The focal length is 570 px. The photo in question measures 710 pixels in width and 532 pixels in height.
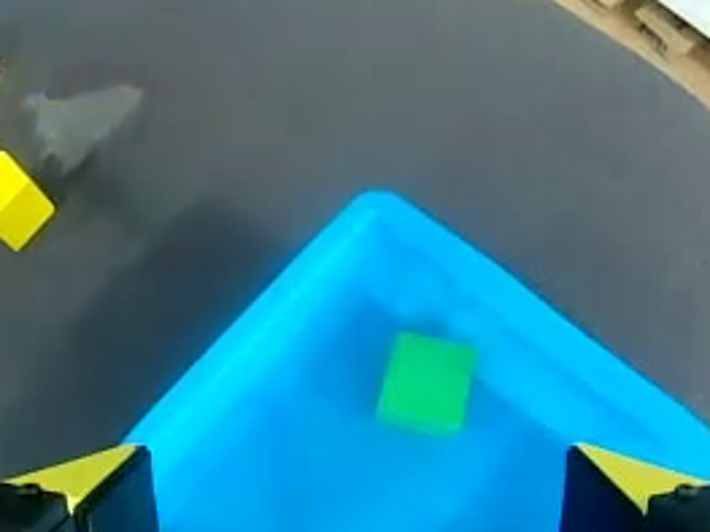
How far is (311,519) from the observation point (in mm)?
202

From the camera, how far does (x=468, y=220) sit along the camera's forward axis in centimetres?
25.3

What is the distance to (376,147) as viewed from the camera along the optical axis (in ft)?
0.881

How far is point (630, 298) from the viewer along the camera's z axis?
0.781ft

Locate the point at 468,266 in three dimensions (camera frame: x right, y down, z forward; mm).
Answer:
(35, 0, 173)

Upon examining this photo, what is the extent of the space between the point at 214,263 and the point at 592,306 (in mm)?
168

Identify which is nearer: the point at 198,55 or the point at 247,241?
the point at 247,241

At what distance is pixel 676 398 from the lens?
22.0cm

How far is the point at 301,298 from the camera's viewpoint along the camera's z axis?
0.551 feet

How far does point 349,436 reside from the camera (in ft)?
0.700

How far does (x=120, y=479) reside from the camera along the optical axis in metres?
0.086

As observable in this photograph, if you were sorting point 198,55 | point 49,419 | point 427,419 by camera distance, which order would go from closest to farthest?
point 427,419 → point 49,419 → point 198,55

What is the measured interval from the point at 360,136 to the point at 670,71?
130.2 cm

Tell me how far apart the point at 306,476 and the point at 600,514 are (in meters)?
0.140

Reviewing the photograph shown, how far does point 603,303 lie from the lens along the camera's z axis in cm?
23.7

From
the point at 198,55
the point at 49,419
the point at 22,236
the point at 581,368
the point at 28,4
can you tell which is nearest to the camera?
the point at 581,368

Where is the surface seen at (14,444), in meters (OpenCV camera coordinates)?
(-0.153, 0.080, 0.214)

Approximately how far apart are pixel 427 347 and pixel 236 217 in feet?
0.358

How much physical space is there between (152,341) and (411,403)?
11.4 centimetres

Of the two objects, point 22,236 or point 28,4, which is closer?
point 22,236

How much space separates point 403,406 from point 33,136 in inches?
9.55

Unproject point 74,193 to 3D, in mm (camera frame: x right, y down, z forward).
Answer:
(-141, -36, 261)

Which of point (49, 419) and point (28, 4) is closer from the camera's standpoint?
point (49, 419)
